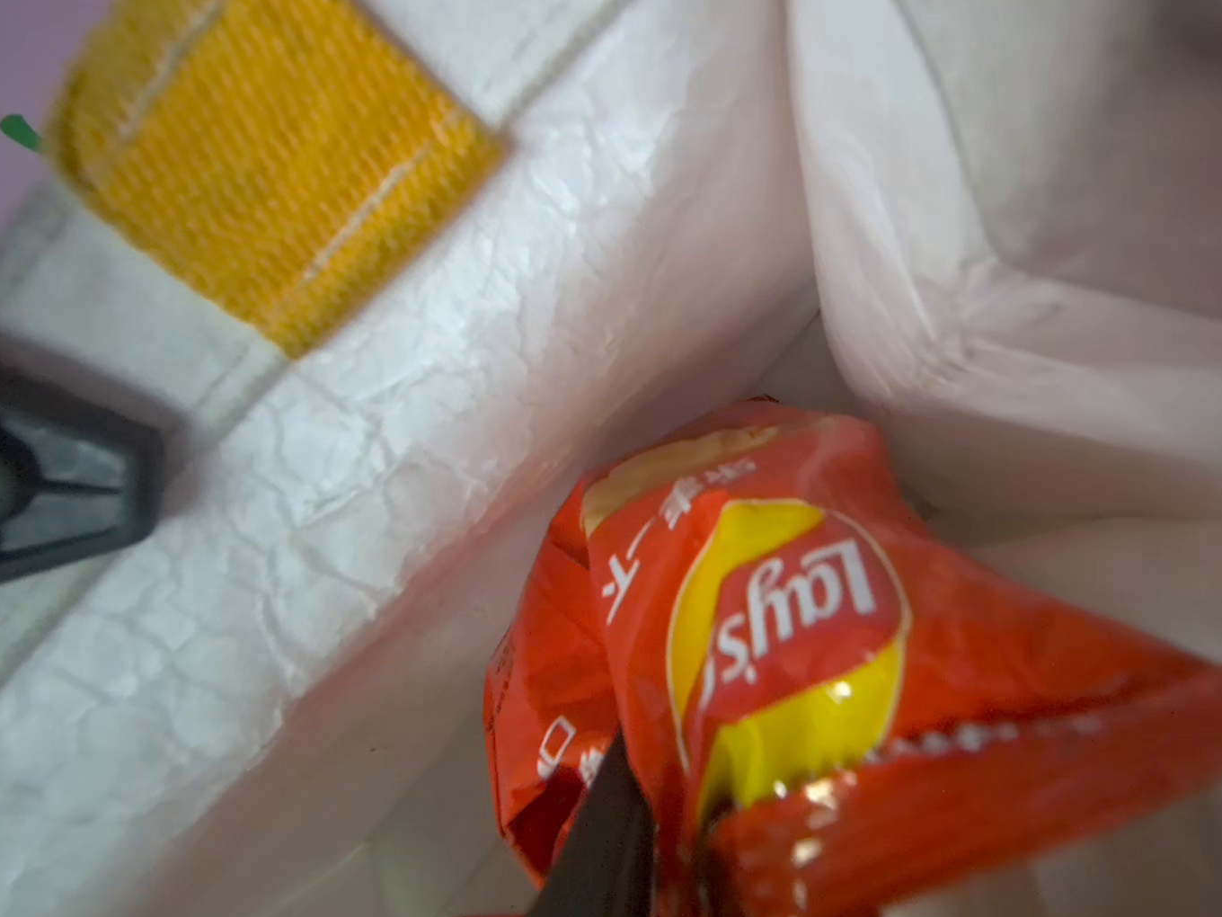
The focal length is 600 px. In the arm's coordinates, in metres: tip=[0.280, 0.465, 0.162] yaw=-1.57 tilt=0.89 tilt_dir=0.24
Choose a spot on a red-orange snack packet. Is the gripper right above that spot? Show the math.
Red-orange snack packet: pixel (881, 721)
Going straight down, the gripper lands at: (693, 739)
Gap right in the image: about 0.029 m
Gap up in the image: about 0.005 m
Image right, in the arm's axes = (cos(yaw), sin(yaw)) = (cos(-1.57), sin(-1.57)) = (0.001, -1.000)
Image up, in the arm's axes = (-sin(yaw), cos(yaw)) = (1.000, 0.001)
Move = gap right * image right + gap up * image up = 0.029 * (0.001, -1.000) + 0.005 * (1.000, 0.001) = (0.005, -0.029) m
New position = tip + move = (0.280, 0.465) + (0.005, -0.029) = (0.285, 0.436) m
Distance to move = sqrt(0.005^2 + (-0.029)^2) = 0.029 m
Lined up (within 0.02 m)? 0.029 >= 0.02, so no
